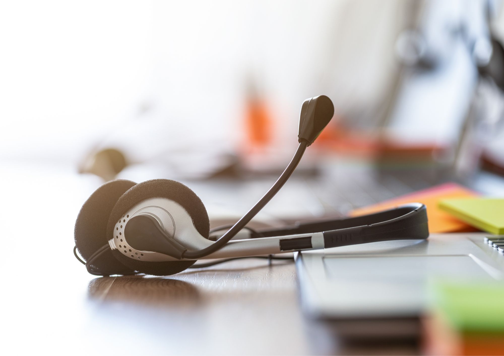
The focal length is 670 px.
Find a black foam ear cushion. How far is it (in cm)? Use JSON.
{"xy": [160, 192], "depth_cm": 37.8}
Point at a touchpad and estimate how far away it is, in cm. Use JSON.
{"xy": [391, 280], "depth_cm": 32.5}
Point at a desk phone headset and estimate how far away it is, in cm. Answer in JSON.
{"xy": [184, 221], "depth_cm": 37.8}
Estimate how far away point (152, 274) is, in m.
0.391
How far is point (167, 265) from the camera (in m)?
0.384
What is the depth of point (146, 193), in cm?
37.8
